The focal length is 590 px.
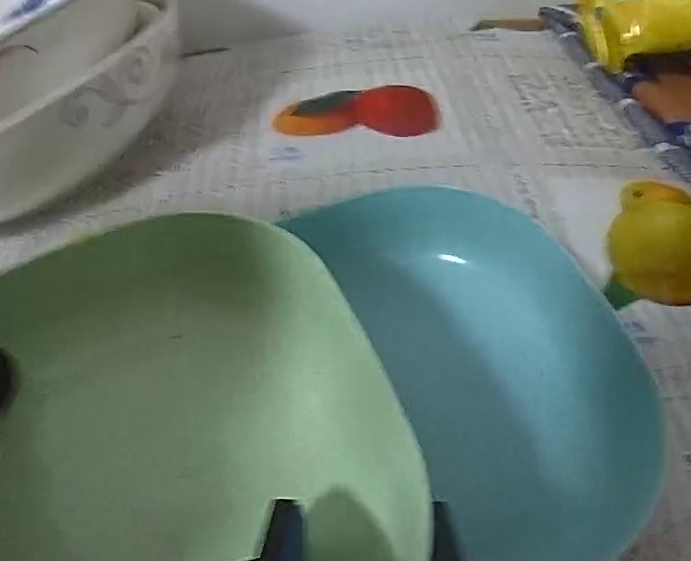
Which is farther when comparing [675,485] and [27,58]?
[27,58]

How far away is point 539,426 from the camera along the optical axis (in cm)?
16.2

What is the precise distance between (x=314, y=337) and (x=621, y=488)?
0.289 feet

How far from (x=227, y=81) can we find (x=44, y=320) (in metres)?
0.22

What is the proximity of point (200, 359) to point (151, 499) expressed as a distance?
4.2cm

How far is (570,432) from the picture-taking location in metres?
0.16

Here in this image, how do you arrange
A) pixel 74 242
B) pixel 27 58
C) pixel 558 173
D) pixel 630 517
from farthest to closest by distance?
pixel 558 173 → pixel 27 58 → pixel 74 242 → pixel 630 517

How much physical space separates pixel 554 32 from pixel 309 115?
18.3cm

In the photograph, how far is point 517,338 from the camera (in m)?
0.18

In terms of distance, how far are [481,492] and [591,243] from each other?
0.11 meters

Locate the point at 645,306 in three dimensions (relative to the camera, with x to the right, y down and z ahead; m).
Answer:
(0.110, 0.007, 0.197)

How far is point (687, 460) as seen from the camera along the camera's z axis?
15.3cm

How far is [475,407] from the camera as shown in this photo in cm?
17.0

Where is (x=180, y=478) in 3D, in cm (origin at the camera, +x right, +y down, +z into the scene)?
(-4.4, 5.1, 14.6)

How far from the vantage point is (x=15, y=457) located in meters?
0.15

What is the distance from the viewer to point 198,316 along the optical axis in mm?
168

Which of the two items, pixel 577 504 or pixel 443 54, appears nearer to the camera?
pixel 577 504

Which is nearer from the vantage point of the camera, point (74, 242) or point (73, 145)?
point (74, 242)

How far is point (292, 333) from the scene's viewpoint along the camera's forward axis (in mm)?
151

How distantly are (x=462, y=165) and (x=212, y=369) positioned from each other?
0.15 m

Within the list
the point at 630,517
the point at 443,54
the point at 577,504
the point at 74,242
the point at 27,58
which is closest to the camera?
the point at 630,517

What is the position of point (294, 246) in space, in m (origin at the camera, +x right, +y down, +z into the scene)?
(-0.013, -0.009, 0.154)

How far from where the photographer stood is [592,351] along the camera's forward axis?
16.2 cm
